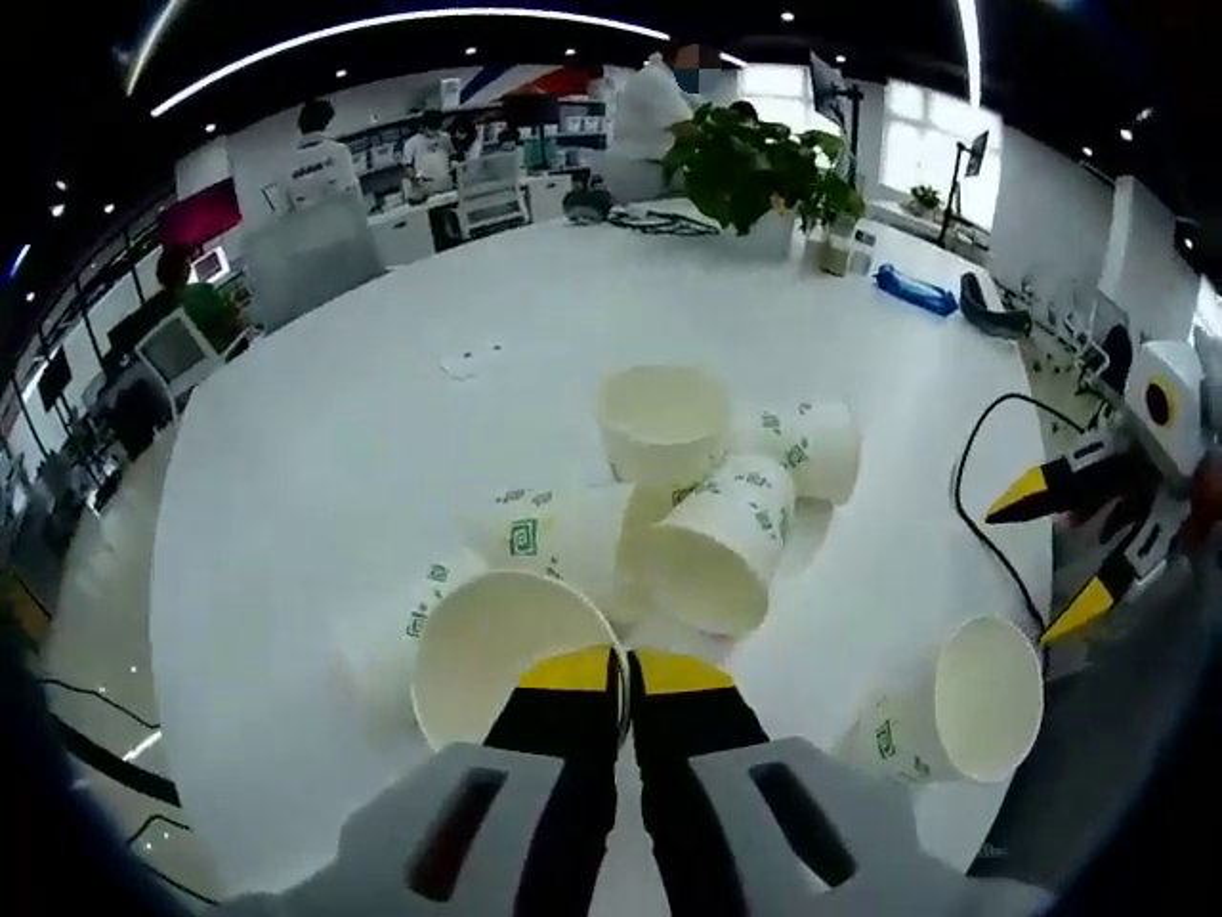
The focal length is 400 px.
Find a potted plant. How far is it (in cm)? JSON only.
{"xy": [760, 176], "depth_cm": 53.0}
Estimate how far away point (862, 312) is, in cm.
51.1
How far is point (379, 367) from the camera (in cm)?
42.2
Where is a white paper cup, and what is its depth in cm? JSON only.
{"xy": [663, 415], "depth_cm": 20.4}
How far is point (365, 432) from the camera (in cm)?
33.1
